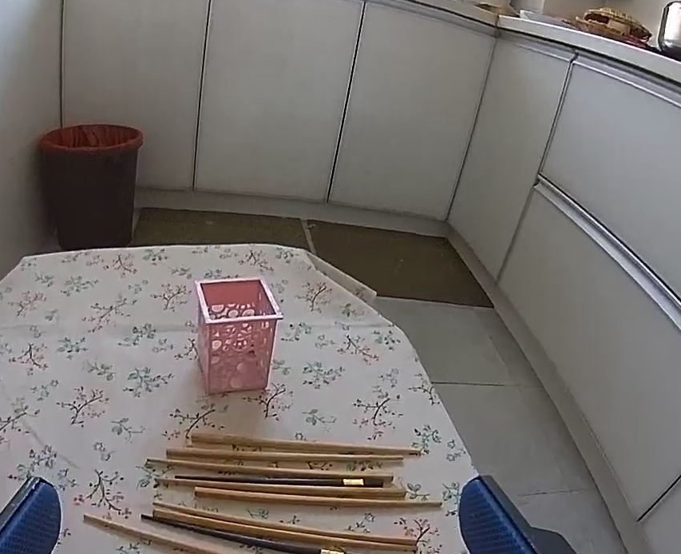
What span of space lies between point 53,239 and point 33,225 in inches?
4.40

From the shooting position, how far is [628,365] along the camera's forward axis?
2.631 feet

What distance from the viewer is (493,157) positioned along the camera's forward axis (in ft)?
4.40

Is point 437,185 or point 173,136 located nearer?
point 173,136

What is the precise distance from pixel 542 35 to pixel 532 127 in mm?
247

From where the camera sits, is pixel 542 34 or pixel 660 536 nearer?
pixel 660 536

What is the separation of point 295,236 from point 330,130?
33.0cm

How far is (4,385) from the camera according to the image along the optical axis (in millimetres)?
439

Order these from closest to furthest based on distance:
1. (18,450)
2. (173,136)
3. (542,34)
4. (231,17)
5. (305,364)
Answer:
1. (18,450)
2. (305,364)
3. (542,34)
4. (231,17)
5. (173,136)

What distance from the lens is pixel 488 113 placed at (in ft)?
4.52

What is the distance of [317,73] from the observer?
1294mm

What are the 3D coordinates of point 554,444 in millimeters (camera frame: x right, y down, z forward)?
(469, 336, 941)

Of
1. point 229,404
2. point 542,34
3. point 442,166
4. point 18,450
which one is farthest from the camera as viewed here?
point 442,166

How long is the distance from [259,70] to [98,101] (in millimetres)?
457

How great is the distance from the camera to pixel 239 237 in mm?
1377

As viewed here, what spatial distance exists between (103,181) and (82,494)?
88.8cm

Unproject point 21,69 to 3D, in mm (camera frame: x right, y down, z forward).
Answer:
(-689, -503, 876)

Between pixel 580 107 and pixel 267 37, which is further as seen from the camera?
pixel 267 37

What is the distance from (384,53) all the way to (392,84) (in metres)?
0.09

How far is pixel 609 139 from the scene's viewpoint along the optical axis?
2.910 ft

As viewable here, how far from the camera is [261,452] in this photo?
45.9 cm

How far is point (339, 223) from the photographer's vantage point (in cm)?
158.6

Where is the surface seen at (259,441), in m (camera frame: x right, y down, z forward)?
(-0.078, 0.163, 0.466)
